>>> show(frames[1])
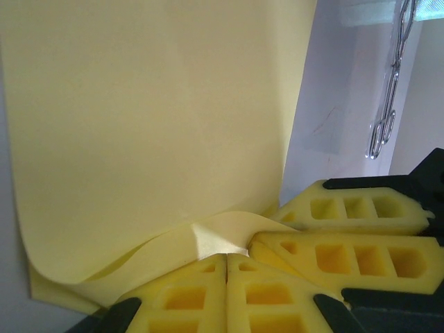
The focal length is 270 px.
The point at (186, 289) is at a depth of 71 millimetres.
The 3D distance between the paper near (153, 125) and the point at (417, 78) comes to 649 millimetres.
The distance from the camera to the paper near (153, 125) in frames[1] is 63 millimetres.
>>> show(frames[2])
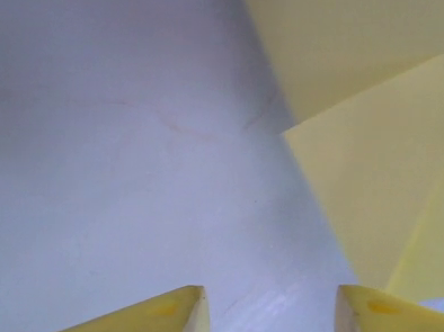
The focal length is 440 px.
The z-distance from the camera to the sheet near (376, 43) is 175 millimetres.
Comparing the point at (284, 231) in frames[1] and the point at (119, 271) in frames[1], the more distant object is the point at (284, 231) in frames[1].
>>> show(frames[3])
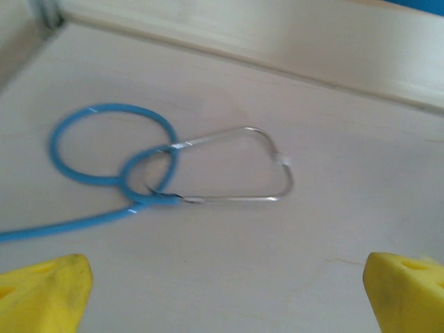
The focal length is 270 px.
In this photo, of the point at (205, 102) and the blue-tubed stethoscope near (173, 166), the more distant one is the point at (205, 102).
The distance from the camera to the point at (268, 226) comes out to 290 millimetres.
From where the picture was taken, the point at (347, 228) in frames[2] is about 187 millimetres away.
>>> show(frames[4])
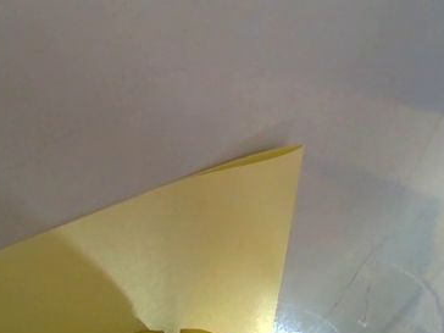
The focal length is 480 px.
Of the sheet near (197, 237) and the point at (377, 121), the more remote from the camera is the point at (377, 121).
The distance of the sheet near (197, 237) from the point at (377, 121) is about 70 millimetres.
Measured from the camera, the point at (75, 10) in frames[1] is 45 millimetres away.
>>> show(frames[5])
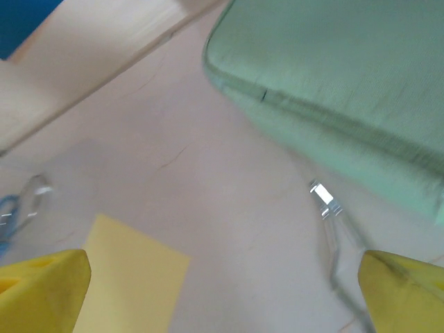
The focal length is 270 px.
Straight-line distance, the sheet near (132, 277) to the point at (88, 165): 231 millimetres.
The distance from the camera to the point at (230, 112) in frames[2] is 228 millimetres.
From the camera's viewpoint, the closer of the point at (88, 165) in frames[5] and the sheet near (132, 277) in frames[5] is the sheet near (132, 277) in frames[5].
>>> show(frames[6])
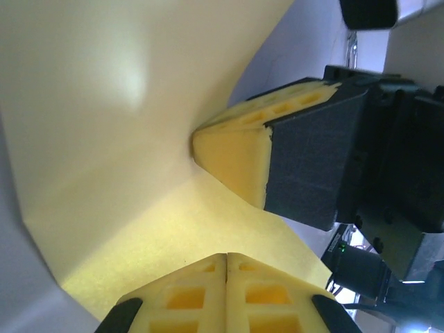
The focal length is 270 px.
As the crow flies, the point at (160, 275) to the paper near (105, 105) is 80 millimetres.
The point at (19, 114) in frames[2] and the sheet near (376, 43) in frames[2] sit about 148 millimetres from each other.
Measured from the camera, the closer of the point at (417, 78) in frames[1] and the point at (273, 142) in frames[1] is the point at (273, 142) in frames[1].
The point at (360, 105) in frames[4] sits 125 millimetres from the camera.
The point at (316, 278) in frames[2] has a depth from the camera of 237 millimetres.
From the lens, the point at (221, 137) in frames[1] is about 84 millimetres away.
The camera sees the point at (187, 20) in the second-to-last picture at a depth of 439 millimetres.
